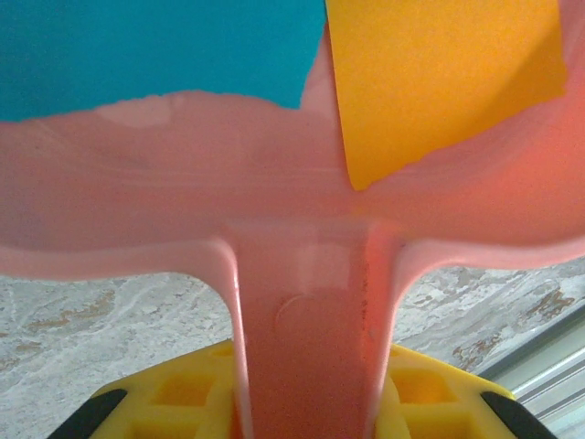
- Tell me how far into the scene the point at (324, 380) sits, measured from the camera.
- 2.5 inches
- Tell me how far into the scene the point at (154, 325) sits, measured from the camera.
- 5.1 inches
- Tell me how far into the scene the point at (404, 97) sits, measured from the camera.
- 3.1 inches
